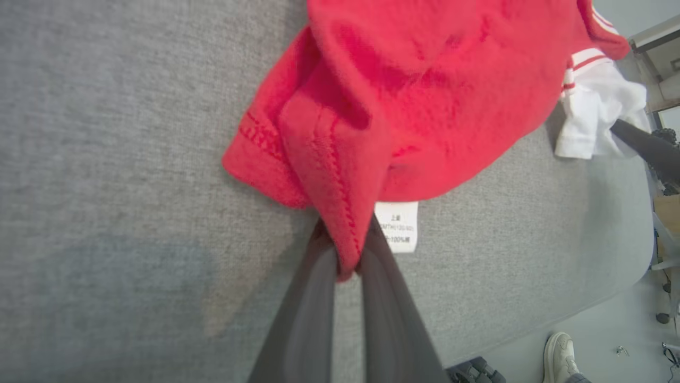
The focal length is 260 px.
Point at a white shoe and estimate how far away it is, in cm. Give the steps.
Location: (560, 368)
Endpoints: (544, 357), (574, 357)
Span in the image = 574 - 544 = 30 px
Real span ≈ 8.6 cm
Depth = focal length · real span / span in the image = 260 · 8.6 / 30 = 74.5 cm
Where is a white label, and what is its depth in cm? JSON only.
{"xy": [395, 213], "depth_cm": 11.5}
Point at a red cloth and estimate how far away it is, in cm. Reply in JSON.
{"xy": [409, 85], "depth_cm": 10.7}
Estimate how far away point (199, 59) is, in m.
0.08
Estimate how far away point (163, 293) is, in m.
0.07
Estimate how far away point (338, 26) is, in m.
0.08
